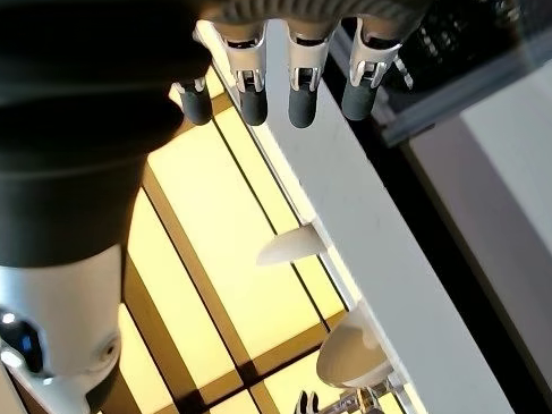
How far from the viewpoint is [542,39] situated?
0.771ft

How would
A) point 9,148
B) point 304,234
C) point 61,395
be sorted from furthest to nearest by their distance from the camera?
point 304,234 → point 61,395 → point 9,148

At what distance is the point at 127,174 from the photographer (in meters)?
0.062

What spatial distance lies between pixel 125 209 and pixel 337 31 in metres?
0.195

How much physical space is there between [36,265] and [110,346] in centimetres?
3.2

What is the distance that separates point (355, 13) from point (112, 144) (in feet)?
0.202

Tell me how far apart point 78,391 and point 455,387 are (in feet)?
0.660

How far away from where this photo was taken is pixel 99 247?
6.7cm

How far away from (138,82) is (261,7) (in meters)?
0.033

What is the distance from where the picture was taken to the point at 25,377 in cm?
8.0

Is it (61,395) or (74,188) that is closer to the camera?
(74,188)

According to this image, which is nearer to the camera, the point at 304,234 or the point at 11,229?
the point at 11,229

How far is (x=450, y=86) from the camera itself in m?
0.235

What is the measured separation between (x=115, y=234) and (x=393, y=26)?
0.085 metres

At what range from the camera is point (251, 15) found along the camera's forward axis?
0.076 metres

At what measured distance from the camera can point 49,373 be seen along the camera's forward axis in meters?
0.080

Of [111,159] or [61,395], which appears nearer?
[111,159]

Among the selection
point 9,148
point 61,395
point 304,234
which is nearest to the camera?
point 9,148

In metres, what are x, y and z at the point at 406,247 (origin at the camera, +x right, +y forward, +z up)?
(0.075, 0.213, -0.024)

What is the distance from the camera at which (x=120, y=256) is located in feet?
0.247

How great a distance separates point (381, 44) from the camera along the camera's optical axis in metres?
0.108

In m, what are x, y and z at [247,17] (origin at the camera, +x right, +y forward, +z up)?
(-0.006, 0.077, 0.040)

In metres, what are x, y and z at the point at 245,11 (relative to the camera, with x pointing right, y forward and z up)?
(-0.006, 0.074, 0.039)
